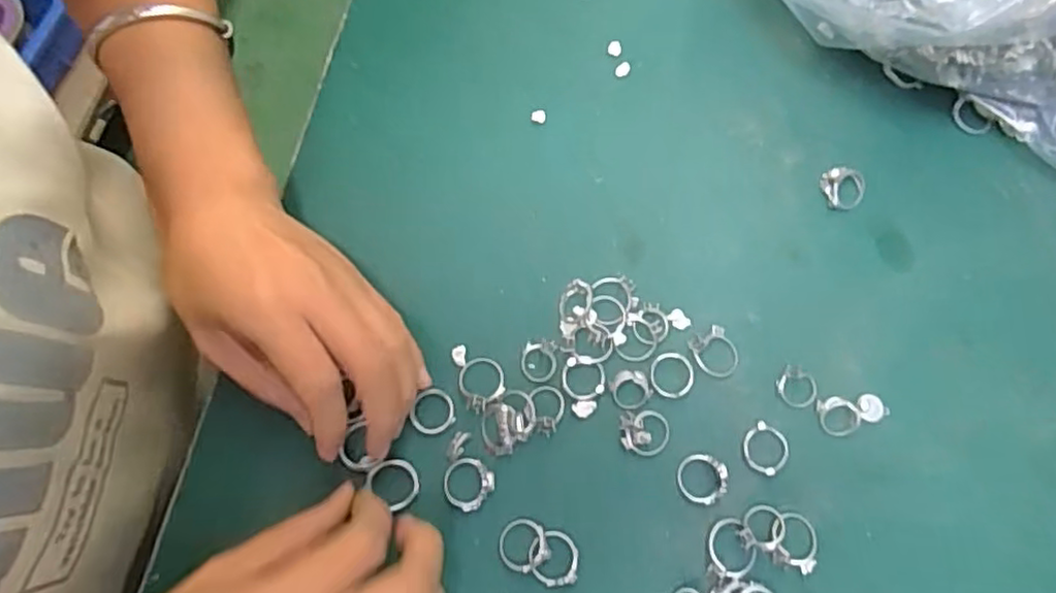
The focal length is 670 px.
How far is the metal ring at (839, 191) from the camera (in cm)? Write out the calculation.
Opposite edges: (818, 186), (865, 186)
Actual span ≈ 2.4 cm
Span in pixels = 865 − 818 = 47 px
Depth = focal length × actual span / span in pixels = 670 × 2.4 / 47 = 34.2 cm
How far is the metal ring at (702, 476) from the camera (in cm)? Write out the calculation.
Opposite edges: (702, 453), (702, 506)
Actual span ≈ 2.4 cm
Span in pixels = 506 − 453 = 53 px
Depth = focal length × actual span / span in pixels = 670 × 2.4 / 53 = 30.3 cm
